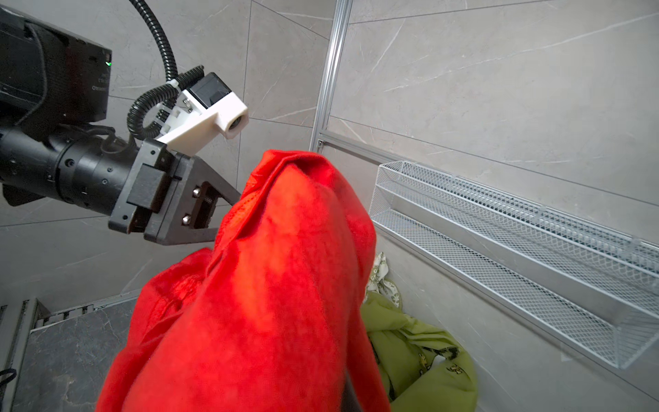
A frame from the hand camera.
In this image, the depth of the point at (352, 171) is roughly 753 mm.
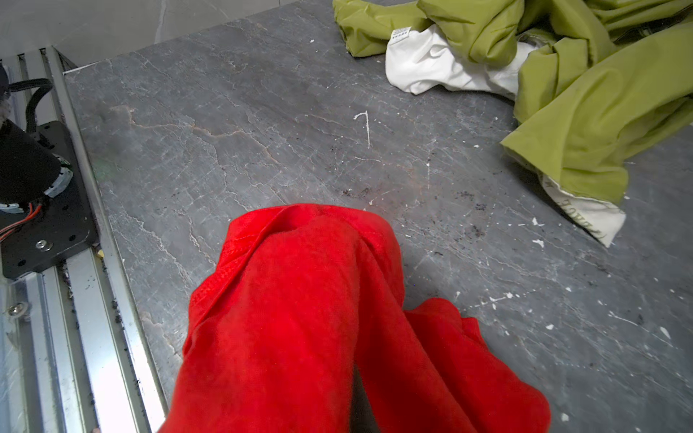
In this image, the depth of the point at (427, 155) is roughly 311 mm.
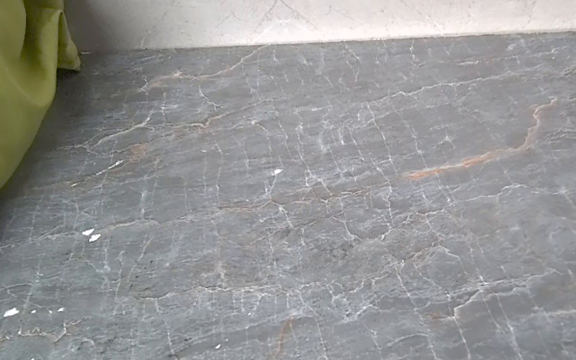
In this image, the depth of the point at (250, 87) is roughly 386 mm.
